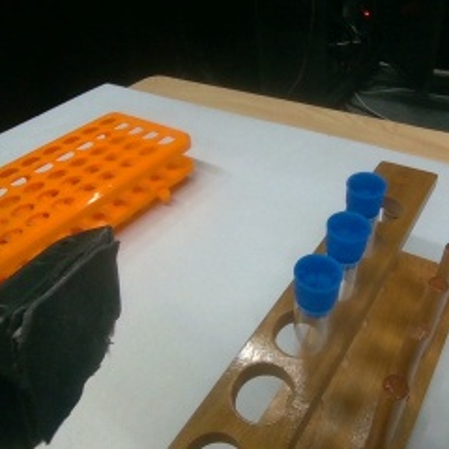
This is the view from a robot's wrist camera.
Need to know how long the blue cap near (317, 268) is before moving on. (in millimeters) 21 millimeters
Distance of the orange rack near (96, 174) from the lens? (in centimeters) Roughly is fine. 35 centimeters
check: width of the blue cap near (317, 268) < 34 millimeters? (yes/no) yes
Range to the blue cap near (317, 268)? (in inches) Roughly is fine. 6 inches
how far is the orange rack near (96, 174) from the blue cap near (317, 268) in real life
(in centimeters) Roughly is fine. 27 centimeters
